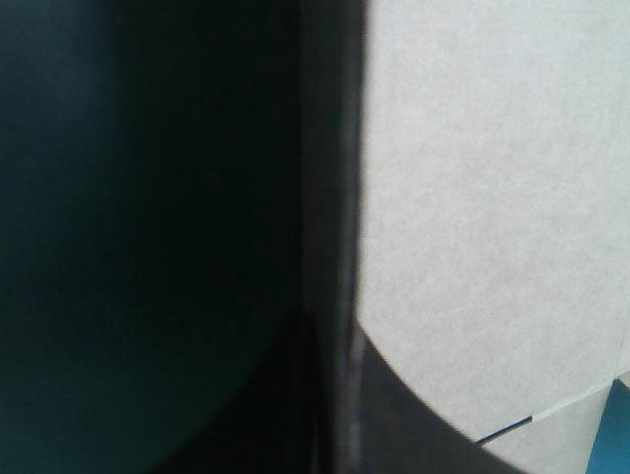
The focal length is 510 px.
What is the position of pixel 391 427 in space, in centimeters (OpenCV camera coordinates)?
(1.1, 2.6, 7.2)

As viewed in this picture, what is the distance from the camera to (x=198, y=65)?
115 millimetres

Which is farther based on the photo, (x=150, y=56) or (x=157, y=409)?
(x=157, y=409)

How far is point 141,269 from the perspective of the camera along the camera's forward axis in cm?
12.7

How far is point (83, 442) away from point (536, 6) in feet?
0.613

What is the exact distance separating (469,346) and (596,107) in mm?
105

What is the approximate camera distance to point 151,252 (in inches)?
4.96

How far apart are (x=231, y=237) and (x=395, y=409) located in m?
0.072

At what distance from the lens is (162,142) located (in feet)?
0.384

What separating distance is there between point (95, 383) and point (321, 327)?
64mm

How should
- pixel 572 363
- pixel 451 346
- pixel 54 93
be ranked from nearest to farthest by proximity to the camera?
pixel 54 93
pixel 451 346
pixel 572 363

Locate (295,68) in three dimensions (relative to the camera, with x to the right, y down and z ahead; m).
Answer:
(-0.005, -0.043, 0.126)

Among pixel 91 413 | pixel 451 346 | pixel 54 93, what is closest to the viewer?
pixel 54 93

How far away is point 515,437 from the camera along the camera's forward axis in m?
0.247

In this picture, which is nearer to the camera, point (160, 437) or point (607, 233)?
point (160, 437)

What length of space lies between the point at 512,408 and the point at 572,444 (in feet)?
0.230

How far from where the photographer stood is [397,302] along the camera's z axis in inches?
7.08

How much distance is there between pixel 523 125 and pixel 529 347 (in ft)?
0.331

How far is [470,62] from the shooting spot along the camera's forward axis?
15.9 centimetres

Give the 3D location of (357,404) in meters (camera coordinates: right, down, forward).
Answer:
(0.006, 0.025, 0.078)

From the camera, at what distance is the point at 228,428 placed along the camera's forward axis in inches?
2.88

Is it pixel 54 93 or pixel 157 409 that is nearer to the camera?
pixel 54 93

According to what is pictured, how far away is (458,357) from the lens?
20.5 cm
